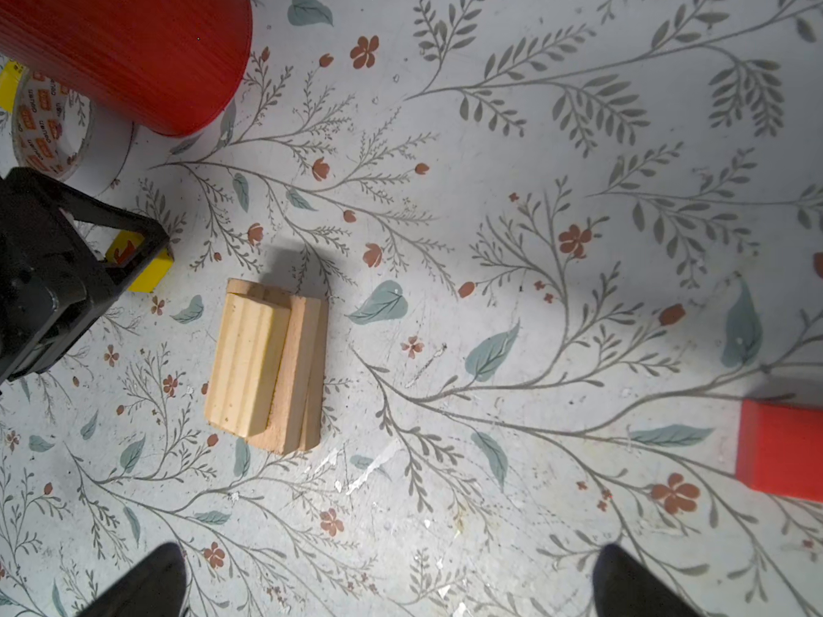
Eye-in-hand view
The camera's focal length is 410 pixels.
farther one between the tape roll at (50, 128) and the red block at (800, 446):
The tape roll
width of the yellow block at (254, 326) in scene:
3.1cm
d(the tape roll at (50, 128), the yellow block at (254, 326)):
26.3cm
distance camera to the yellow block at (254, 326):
19.2cm
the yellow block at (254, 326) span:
6.0cm
